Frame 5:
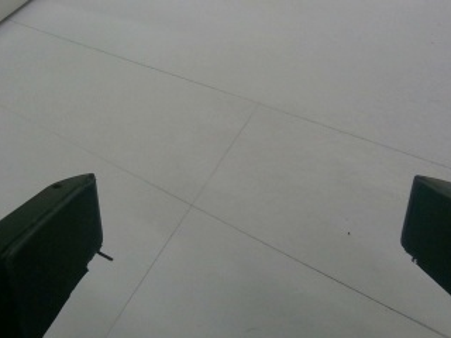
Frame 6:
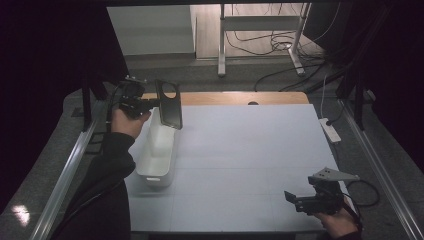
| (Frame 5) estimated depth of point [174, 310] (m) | 0.17 |
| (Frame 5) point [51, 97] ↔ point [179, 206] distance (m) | 0.17 |
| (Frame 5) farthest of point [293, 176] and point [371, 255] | point [293, 176] |
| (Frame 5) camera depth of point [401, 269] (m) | 0.16 |
